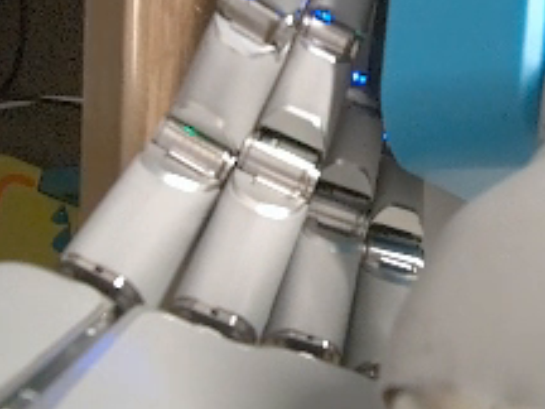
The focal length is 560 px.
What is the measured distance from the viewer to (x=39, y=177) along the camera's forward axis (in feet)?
3.280

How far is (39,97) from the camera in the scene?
1.042 meters

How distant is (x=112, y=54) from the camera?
181 mm

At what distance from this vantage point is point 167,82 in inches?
7.24

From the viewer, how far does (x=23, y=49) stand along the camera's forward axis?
1.050m

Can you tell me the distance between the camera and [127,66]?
0.581ft
